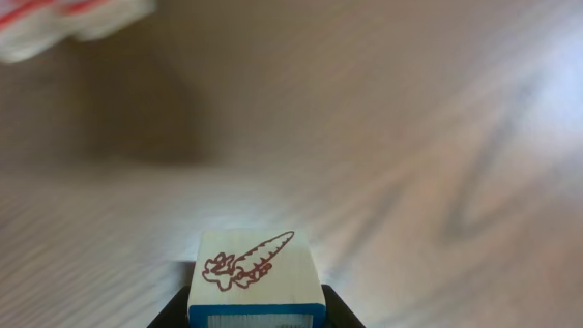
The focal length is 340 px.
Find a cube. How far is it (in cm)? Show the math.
Pixel: (257, 300)
Edge pixels: (188, 299), (323, 299)
Size in the image = 323 - 188 = 135 px
Physical size ~ 2.8 cm
Depth = focal length * physical size / size in the image = 340 * 2.8 / 135 = 7.1 cm
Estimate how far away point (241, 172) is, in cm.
16.6
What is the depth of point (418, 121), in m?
0.184
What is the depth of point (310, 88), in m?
0.168
